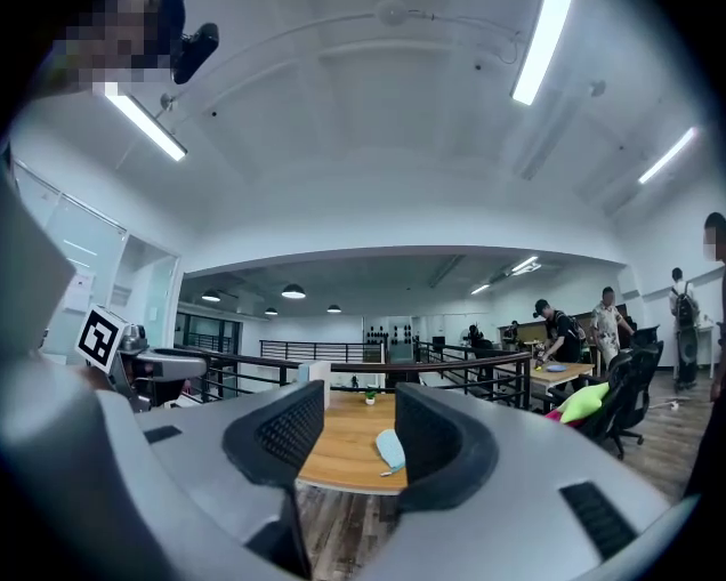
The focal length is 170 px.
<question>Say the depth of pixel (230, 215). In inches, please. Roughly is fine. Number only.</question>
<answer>84</answer>
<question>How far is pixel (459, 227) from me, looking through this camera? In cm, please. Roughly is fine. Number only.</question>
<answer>168</answer>
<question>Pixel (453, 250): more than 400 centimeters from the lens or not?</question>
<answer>no</answer>
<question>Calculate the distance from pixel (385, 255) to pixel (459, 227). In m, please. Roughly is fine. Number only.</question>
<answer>0.87</answer>
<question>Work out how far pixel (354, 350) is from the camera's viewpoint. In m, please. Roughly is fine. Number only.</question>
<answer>6.64</answer>
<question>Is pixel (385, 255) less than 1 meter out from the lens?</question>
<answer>no</answer>
